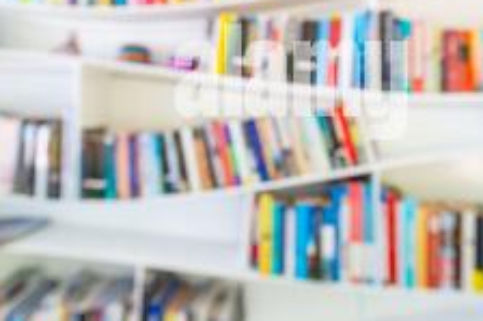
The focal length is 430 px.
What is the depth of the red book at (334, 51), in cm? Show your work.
Endpoints: (336, 16), (332, 86)
True span ≈ 15.9 cm
Apparent span = √((336 − 332)² + (86 − 16)²) = 70 px
Distance from the camera = focal length × true span / apparent span = 430 × 15.9 / 70 = 97.7 cm
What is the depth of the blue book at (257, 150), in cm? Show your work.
Endpoints: (248, 119), (262, 181)
True span ≈ 15.7 cm
Apparent span = √((262 − 248)² + (181 − 119)²) = 64 px
Distance from the camera = focal length × true span / apparent span = 430 × 15.7 / 64 = 105.5 cm
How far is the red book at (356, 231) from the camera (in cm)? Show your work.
Endpoints: (356, 182), (355, 280)
True span ≈ 24.5 cm
Apparent span = √((356 − 355)² + (280 − 182)²) = 98 px
Distance from the camera = focal length × true span / apparent span = 430 × 24.5 / 98 = 107.5 cm
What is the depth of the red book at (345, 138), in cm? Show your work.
Endpoints: (336, 105), (354, 165)
True span ≈ 15.0 cm
Apparent span = √((354 − 336)² + (165 − 105)²) = 63 px
Distance from the camera = focal length × true span / apparent span = 430 × 15.0 / 63 = 102.4 cm
